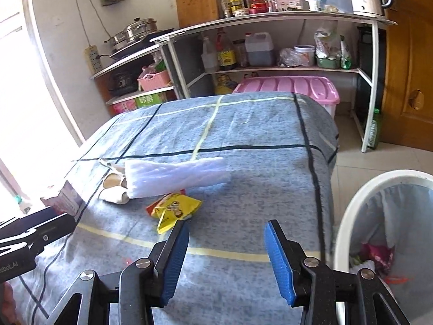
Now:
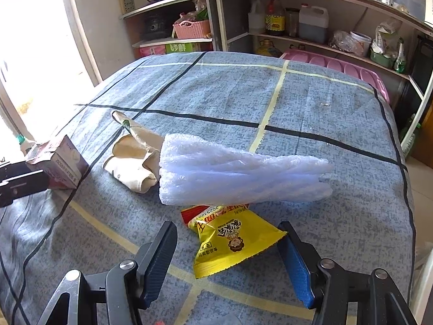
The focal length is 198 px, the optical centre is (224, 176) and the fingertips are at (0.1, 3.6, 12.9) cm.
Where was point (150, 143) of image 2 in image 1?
[123, 173]
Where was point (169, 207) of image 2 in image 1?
[140, 209]
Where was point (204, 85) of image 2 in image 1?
[160, 132]
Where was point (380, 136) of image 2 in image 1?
[288, 131]
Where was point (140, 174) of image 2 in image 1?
[120, 192]
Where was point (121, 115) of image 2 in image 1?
[105, 161]
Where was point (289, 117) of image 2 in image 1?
[215, 139]
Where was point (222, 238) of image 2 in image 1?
[170, 211]
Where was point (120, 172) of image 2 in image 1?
[108, 195]
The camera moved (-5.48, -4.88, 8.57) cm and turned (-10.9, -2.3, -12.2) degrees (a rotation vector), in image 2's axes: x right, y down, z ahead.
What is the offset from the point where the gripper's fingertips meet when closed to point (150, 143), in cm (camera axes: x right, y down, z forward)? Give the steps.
Same point in image 1: (123, 173)
Lens distortion: too large to triangulate
Estimated depth ≈ 13.7 cm
Right of the camera ≈ -5.5 cm
Down from the camera ≈ -2.4 cm
From the fingertips = (right, down, depth) - fingertips = (-5.5, -2.4, 13.7) - (0.1, 3.6, 12.9) = (-5.6, -6.0, 0.8) cm
Between the fingers? no
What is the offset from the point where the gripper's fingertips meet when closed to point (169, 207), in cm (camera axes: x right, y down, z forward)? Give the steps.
Same point in image 1: (140, 209)
Lens distortion: small
Without the rotation = (140, 209) rotated by (10.9, 2.3, 12.2) degrees = (149, 154)
Shift in y = 154 - 207 = -53 px
Pixels from centre = 154 - 176 = -22 px
Depth = (focal length · move down - pixels from centre · move ahead) / shift = (198 · (-4.88) - (-22) · 8.57) / (-53) = (-966.24 - (-188.54)) / (-53) = -777.7 / (-53) = 14.7 cm
Right of the camera ≈ -4.3 cm
Down from the camera ≈ 2.4 cm
From the fingertips = (right, down, depth) - fingertips = (-4.3, 2.4, 14.7) - (0.1, 3.6, 12.9) = (-4.4, -1.2, 1.8) cm
Between the fingers? no
